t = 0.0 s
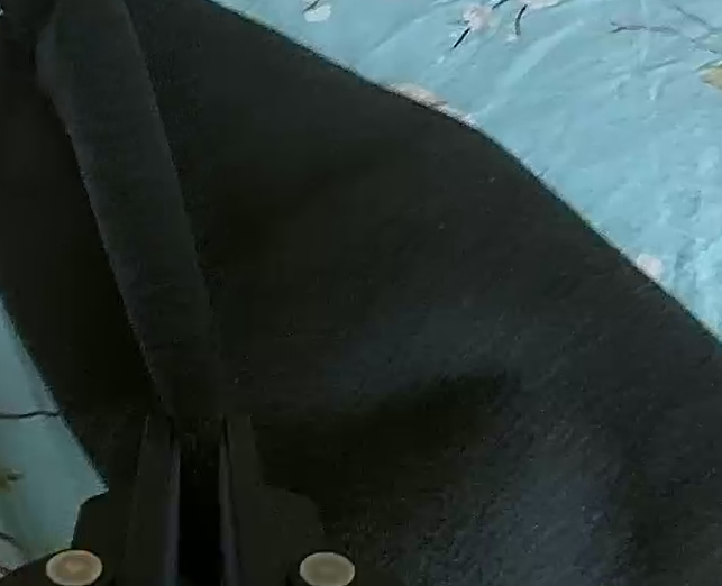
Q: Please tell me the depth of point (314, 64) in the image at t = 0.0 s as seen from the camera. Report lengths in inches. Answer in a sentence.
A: The camera is 9.9 inches from point (314, 64) in the image at t = 0.0 s.
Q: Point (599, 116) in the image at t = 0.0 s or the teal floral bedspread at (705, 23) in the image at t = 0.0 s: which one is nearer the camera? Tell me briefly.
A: Point (599, 116) in the image at t = 0.0 s.
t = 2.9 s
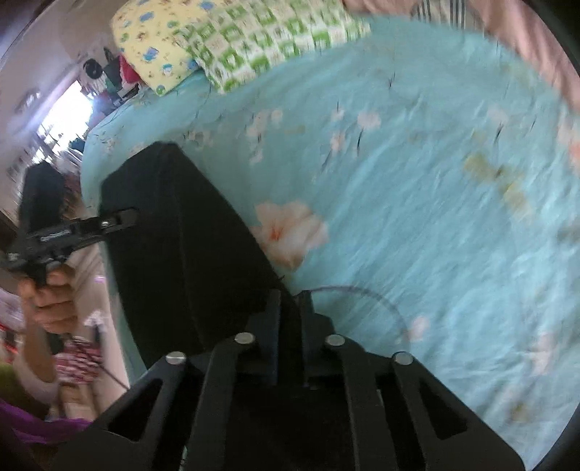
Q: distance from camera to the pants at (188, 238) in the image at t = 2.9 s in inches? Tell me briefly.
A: Approximately 6.4 inches.
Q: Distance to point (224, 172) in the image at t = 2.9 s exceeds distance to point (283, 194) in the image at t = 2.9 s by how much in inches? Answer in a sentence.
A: Point (224, 172) in the image at t = 2.9 s is 1.5 inches farther back.
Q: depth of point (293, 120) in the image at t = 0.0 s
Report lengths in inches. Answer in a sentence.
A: I'd estimate 8.9 inches.
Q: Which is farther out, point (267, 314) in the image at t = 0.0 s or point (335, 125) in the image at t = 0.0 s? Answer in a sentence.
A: It would be point (335, 125) in the image at t = 0.0 s.
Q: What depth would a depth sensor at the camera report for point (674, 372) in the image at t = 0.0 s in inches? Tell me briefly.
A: Around 6.6 inches.
